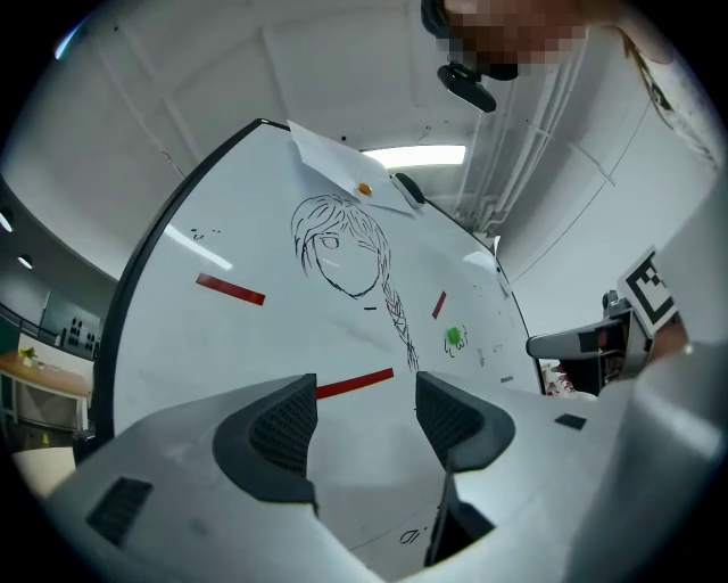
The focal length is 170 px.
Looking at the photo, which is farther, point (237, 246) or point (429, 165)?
point (429, 165)

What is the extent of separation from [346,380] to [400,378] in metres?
0.07

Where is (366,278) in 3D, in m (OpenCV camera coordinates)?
(0.000, -0.017, 0.221)

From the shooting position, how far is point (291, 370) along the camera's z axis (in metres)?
0.13

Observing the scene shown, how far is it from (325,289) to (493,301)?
546 millimetres

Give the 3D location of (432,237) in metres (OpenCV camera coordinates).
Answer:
(0.166, -0.136, 0.408)

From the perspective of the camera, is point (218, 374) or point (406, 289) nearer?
point (218, 374)

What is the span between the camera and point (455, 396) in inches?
2.39

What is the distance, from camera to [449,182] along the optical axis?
2.22 metres

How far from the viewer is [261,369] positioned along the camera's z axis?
11.6cm

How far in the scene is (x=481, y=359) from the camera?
29.6 cm

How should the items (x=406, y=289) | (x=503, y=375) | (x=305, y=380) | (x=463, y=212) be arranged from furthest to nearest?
1. (x=463, y=212)
2. (x=503, y=375)
3. (x=406, y=289)
4. (x=305, y=380)

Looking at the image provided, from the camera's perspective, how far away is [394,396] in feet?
0.55

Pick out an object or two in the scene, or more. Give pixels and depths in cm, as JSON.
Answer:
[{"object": "long red bar", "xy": [353, 385], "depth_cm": 15.0}]

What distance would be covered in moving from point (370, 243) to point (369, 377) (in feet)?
0.61

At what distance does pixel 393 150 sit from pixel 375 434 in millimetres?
1795

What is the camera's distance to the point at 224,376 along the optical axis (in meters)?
0.10

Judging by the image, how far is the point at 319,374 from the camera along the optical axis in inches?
5.47
